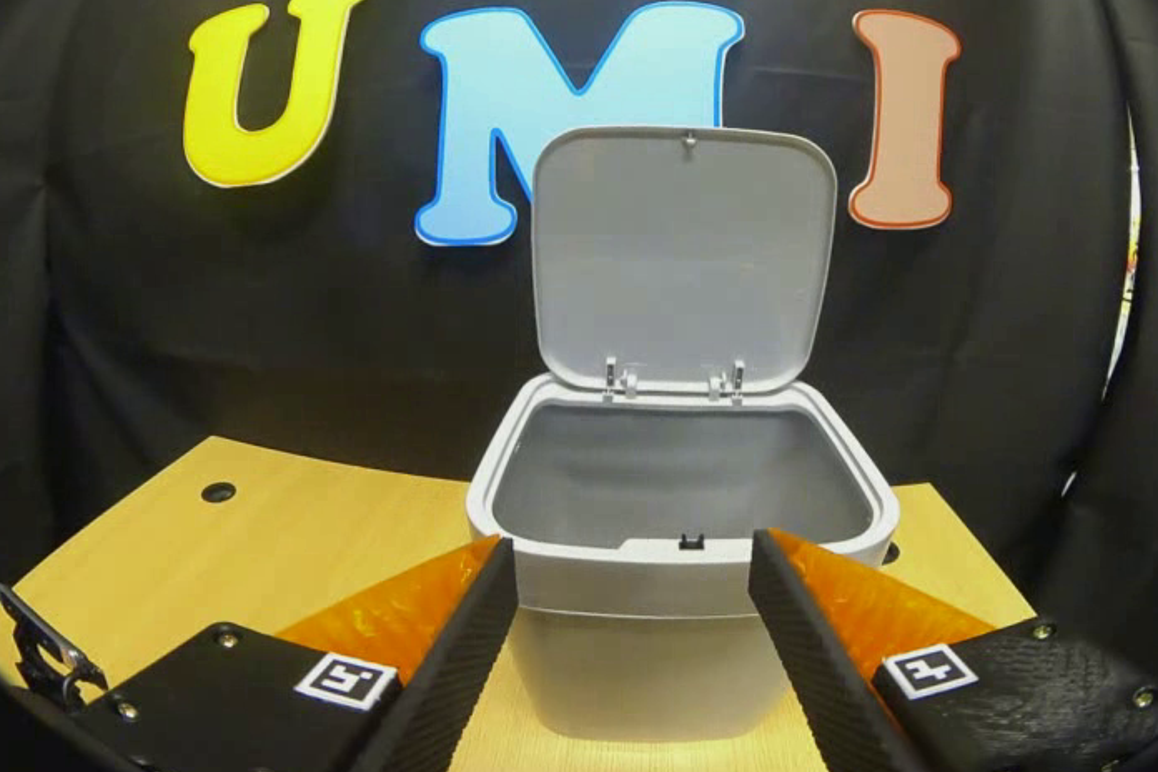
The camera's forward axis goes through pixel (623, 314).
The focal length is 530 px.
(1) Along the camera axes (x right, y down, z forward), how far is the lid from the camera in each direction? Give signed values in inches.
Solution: 1.4, -2.8, 12.5
